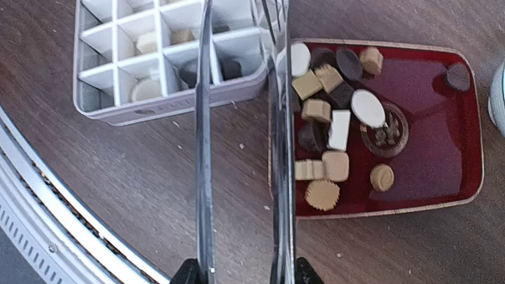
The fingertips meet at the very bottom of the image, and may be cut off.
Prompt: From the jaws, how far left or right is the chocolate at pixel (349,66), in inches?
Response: Right 4.0 inches.

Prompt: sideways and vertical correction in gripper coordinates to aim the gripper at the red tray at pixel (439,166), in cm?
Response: Right 21.0 centimeters, down 6.1 centimeters.

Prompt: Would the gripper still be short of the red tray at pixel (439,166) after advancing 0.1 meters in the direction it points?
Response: Yes.

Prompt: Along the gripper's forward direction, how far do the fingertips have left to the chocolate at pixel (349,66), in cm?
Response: 19.3 centimeters.

